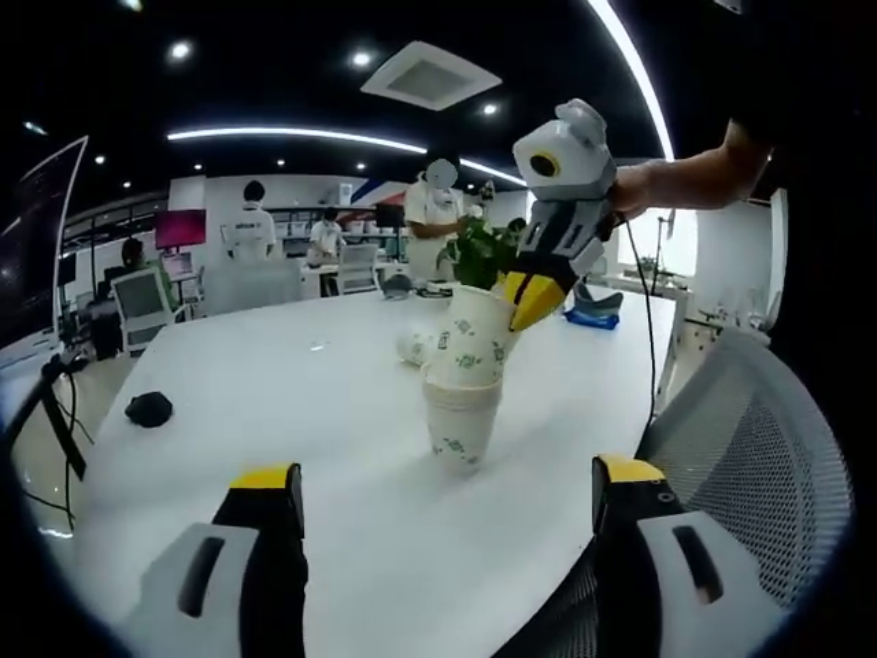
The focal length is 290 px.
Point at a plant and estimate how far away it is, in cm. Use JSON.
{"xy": [483, 252], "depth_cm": 83.5}
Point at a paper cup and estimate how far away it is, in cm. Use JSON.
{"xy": [461, 414], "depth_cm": 22.7}
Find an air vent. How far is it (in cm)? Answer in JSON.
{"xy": [421, 81], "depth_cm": 185.8}
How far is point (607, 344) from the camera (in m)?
0.634
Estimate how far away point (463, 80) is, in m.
1.828
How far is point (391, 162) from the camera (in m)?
5.042
